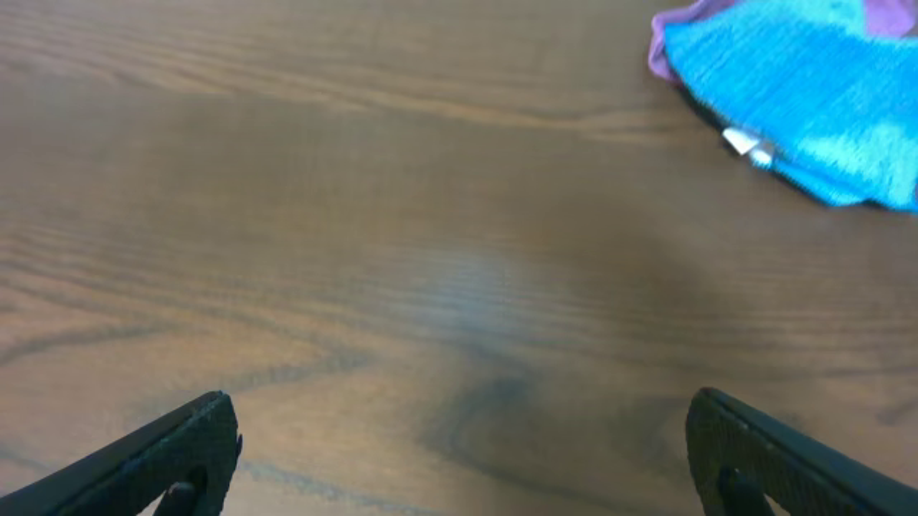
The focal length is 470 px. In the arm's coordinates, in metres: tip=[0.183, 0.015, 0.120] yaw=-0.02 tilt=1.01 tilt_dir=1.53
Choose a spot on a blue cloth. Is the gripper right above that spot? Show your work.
Blue cloth: pixel (805, 80)
Spot straight below the gripper: (446, 500)
Error right in the picture ≈ 0.206 m
Error up in the picture ≈ 0.213 m
Picture right, in the arm's axes = (cos(yaw), sin(yaw)) = (cos(-0.02), sin(-0.02)) = (1.000, -0.020)
Picture up, in the arm's axes = (-sin(yaw), cos(yaw)) = (0.020, 1.000)
Move = error right × picture right + error up × picture up = 0.206 × (1.000, -0.020) + 0.213 × (0.020, 1.000) = (0.210, 0.209) m
Goal = tip + move = (0.183, 0.015) + (0.210, 0.209) = (0.393, 0.224) m
Distance to move = √(0.210² + 0.209²) = 0.296 m
Lined up (within 0.02 m)? 0.296 ≥ 0.02, so no
